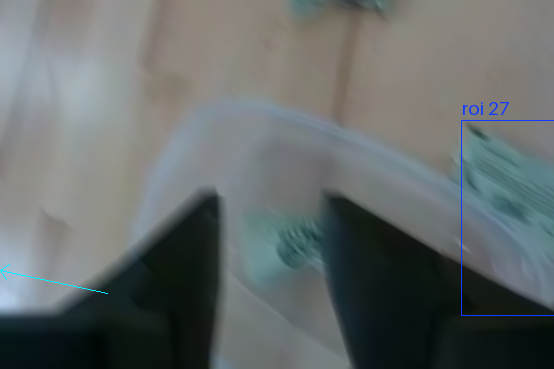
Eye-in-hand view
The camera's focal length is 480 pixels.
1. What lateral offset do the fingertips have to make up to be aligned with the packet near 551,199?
right 10.6 cm
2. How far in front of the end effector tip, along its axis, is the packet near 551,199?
about 5.7 cm
